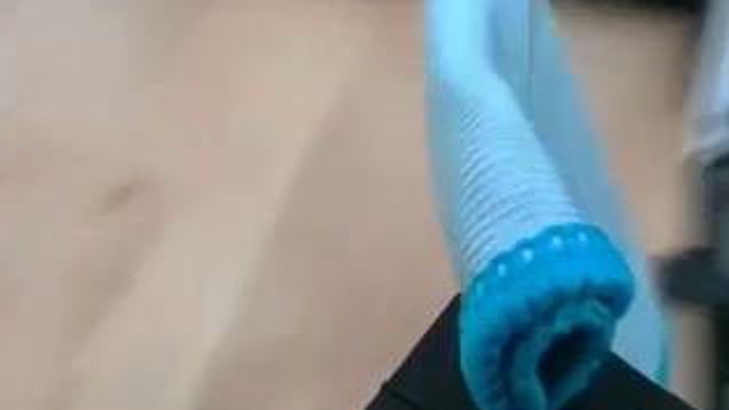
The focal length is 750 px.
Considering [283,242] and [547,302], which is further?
[283,242]

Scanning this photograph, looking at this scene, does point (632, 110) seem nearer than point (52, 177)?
No

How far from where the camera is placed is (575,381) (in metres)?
0.074

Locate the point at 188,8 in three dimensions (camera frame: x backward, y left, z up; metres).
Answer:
(-0.463, 0.105, 0.119)

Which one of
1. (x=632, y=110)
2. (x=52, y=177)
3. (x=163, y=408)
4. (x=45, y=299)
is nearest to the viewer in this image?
(x=163, y=408)

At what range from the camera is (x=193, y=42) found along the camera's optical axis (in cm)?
44.1

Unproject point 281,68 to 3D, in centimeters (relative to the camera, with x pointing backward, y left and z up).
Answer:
(-42.8, 4.6, 7.7)

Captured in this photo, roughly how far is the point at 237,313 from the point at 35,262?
91 millimetres

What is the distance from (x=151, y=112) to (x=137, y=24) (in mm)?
79

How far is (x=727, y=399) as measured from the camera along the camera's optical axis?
0.990ft

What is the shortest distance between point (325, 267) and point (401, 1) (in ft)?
0.703

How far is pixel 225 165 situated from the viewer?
0.377 metres

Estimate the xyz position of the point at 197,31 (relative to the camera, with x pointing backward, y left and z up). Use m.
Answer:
(-0.448, 0.096, 0.102)

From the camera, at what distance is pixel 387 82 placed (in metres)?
0.423

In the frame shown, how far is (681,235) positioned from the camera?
1.158 ft

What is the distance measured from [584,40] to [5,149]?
1.080ft

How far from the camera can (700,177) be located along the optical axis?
1.238ft

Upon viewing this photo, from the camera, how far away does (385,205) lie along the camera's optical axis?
0.363 meters

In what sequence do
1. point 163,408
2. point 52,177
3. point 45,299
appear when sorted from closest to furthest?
point 163,408 < point 45,299 < point 52,177

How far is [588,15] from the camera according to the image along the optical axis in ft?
1.557

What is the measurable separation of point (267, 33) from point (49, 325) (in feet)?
0.699

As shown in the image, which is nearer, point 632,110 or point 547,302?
point 547,302

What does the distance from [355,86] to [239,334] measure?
166 mm
